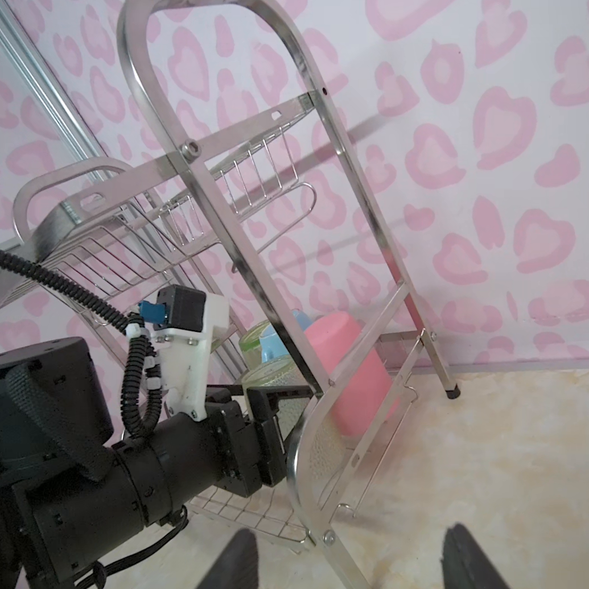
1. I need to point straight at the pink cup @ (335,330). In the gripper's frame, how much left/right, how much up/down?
left 6 millimeters; down 75 millimeters
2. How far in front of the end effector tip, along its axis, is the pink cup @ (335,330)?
262 millimeters
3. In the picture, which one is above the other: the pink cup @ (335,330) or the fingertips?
the pink cup @ (335,330)
